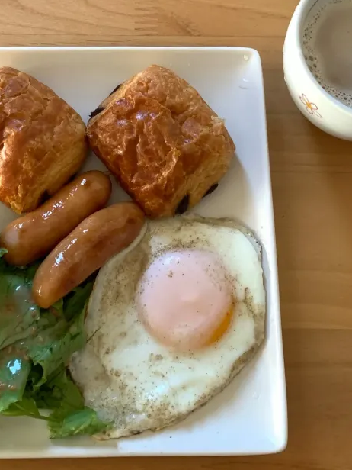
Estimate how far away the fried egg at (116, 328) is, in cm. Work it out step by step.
Opposite edges: (163, 219), (163, 428)
True size ≈ 11.1 cm
Size in pixels = 428 - 219 = 209 px
Focal length ≈ 620 px
Distance from the camera = focal length × true size / size in pixels = 620 × 11.1 / 209 = 32.9 cm
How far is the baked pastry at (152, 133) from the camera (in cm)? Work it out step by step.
Opposite edges: (115, 88), (208, 193)
True size ≈ 7.6 cm
Size in pixels = √((208 - 115)² + (193 - 88)²) = 140 px
Distance from the camera = focal length × true size / size in pixels = 620 × 7.6 / 140 = 33.7 cm
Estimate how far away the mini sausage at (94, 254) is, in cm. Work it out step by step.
Opposite edges: (31, 291), (138, 207)
True size ≈ 7.0 cm
Size in pixels = √((138 - 31)² + (291 - 207)²) = 136 px
Distance from the camera = focal length × true size / size in pixels = 620 × 7.0 / 136 = 31.9 cm
